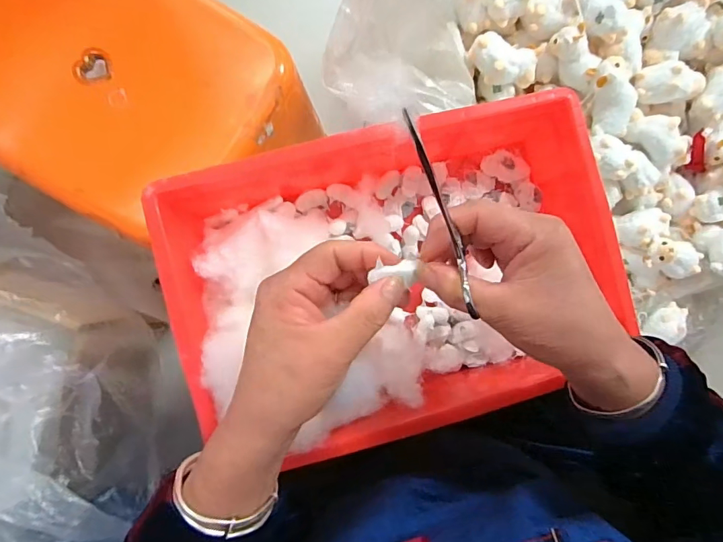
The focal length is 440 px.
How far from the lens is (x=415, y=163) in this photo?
44.3 centimetres

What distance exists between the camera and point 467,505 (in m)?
0.322

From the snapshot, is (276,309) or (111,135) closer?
(276,309)

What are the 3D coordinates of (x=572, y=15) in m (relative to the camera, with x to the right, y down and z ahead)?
(0.366, -0.443, 0.738)

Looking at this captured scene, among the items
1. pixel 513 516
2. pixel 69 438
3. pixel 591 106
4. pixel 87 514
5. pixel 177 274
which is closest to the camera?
pixel 513 516

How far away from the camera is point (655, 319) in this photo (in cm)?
80.3

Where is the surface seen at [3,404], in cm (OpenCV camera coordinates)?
(-41.2, 15.5, 55.8)

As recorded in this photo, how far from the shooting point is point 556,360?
0.793ft

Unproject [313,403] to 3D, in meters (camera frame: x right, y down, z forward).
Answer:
(-0.026, 0.075, 0.255)

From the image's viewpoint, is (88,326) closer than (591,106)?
Yes

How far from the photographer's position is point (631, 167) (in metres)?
0.717

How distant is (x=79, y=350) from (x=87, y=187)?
0.208 metres

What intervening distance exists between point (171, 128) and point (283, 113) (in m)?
0.159

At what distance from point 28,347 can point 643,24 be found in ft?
3.367

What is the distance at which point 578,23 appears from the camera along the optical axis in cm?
72.3

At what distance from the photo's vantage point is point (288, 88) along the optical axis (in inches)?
24.25

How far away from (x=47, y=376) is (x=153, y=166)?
0.293 m

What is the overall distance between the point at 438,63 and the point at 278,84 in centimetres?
28.5

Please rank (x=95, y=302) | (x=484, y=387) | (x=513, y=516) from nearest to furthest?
(x=513, y=516) < (x=484, y=387) < (x=95, y=302)

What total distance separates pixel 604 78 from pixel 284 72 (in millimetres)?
506

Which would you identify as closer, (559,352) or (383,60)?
(559,352)

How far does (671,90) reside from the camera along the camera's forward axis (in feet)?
2.361

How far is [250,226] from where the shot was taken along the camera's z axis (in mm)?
367
